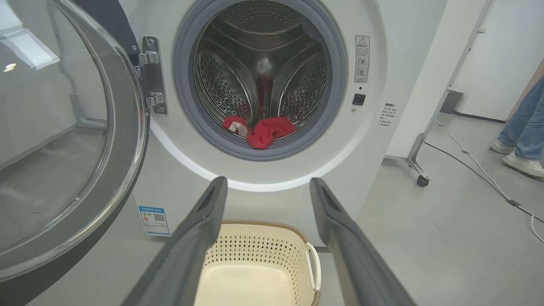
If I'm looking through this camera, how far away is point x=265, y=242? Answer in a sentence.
That's 549 millimeters.
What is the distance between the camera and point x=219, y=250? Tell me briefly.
Estimated at 544 millimeters.
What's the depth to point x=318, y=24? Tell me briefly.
Estimated at 339 millimeters.
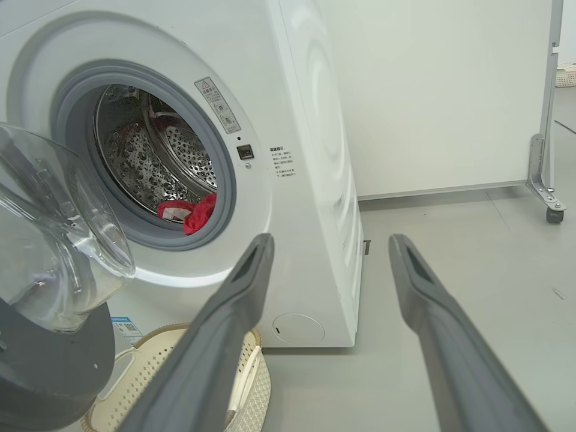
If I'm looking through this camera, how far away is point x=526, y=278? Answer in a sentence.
That's 669 millimeters.
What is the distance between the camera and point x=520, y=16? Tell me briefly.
Estimated at 722 millimeters.
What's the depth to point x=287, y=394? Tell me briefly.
Estimated at 583 millimeters.
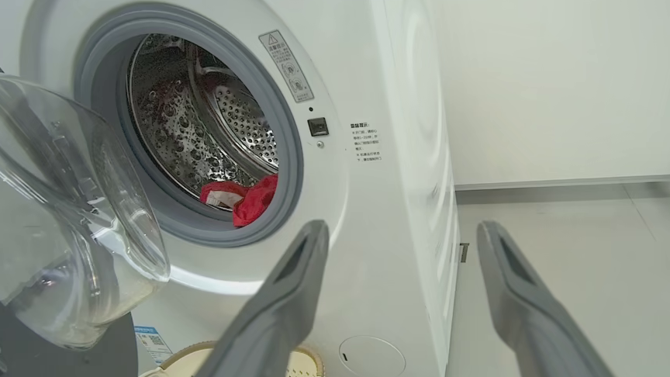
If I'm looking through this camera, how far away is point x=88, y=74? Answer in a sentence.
That's 549 millimeters.
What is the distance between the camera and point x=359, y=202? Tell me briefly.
Estimated at 470 millimeters.
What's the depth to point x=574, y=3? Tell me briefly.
Estimated at 794 millimeters.
